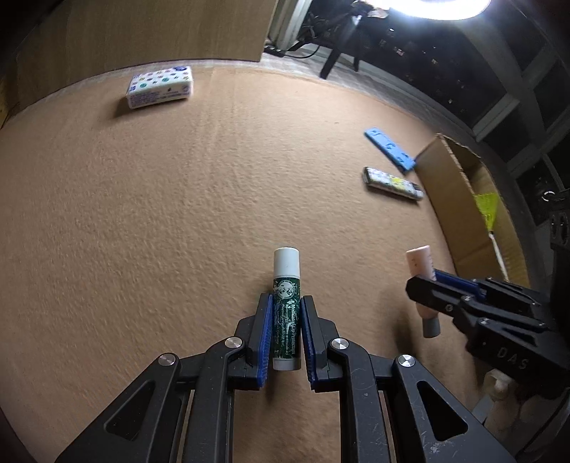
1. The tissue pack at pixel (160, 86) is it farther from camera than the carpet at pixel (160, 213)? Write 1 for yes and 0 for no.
1
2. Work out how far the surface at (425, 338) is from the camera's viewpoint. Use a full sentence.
The range from the camera to the surface at (425, 338) is 156 mm.
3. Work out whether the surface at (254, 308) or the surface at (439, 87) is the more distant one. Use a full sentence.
Looking at the surface at (254, 308) and the surface at (439, 87), the one further back is the surface at (439, 87).
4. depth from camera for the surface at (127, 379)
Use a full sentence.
In this image, the depth of the surface at (127, 379) is roughly 88 mm.
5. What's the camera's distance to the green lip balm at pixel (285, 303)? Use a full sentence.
Measured from the camera, the green lip balm at pixel (285, 303) is 113 mm away.
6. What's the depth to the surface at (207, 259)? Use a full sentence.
The distance between the lens and the surface at (207, 259) is 134 mm.
